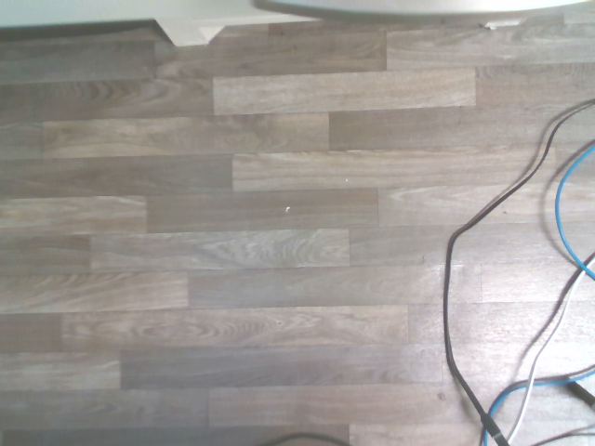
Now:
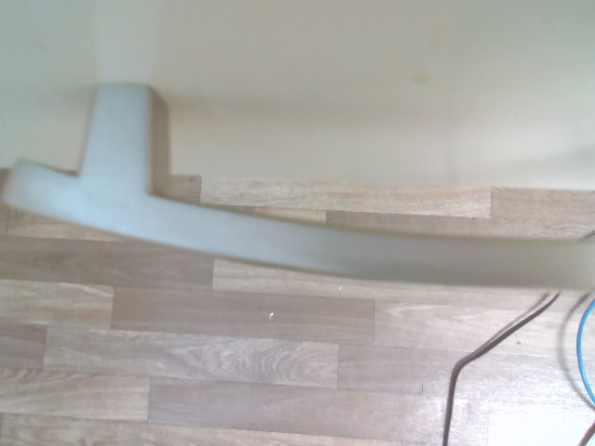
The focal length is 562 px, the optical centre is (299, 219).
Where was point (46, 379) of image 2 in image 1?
[95, 281]
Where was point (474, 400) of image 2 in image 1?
[468, 265]
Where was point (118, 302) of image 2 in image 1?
[151, 209]
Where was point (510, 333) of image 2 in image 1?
[497, 204]
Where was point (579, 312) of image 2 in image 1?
[557, 181]
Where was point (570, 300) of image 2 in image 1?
[548, 172]
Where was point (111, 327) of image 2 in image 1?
[147, 231]
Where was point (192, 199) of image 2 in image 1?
[207, 113]
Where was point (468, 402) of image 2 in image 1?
[463, 267]
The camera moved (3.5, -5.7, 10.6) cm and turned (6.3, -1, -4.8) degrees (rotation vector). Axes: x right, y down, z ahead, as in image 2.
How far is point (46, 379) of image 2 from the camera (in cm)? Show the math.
Same point in image 1: (95, 281)
Lens distortion: small
With the camera's turn undone = (95, 281) rotated by (-6.3, 1, 4.8) degrees = (96, 327)
Disparity in y = 327 - 379 = -52 px
Pixels from centre = 327 - 219 = 108 px
Depth = (focal length * move down - pixels from centre * move ahead) / disparity = (562 * (-5.7) - 108 * 10.6) / (-52) = (-3203.4 - 1144.8) / (-52) = -4348.2 / (-52) = 83.6 cm
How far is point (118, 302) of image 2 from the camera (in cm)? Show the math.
Same point in image 1: (151, 209)
Lens distortion: small
With the camera's turn undone = (151, 209) rotated by (-6.3, 1, 4.8) degrees = (160, 259)
Disparity in y = 259 - 302 = -43 px
Pixels from centre = 259 - 219 = 40 px
Depth = (focal length * move down - pixels from centre * move ahead) / disparity = (562 * (-5.7) - 40 * 10.6) / (-43) = (-3203.4 - 424) / (-43) = -3627.4 / (-43) = 84.4 cm
